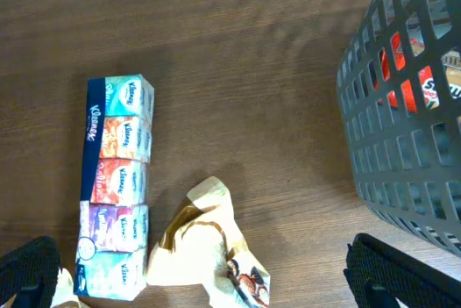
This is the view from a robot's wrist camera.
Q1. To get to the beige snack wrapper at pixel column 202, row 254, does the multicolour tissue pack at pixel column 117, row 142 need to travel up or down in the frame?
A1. down

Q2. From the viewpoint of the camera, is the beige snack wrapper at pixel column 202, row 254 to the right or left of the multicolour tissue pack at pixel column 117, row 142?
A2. right

